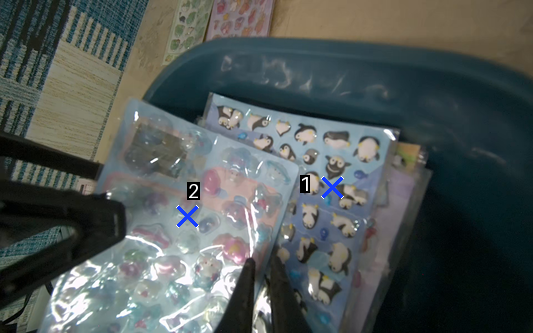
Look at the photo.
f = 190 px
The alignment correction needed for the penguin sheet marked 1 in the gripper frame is 3 centimetres to the right and 4 centimetres up.
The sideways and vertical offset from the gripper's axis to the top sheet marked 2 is 4 centimetres to the left and 2 centimetres up.
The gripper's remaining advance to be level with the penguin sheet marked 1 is 1 centimetre.
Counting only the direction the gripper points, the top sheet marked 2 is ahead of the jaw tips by 2 centimetres.
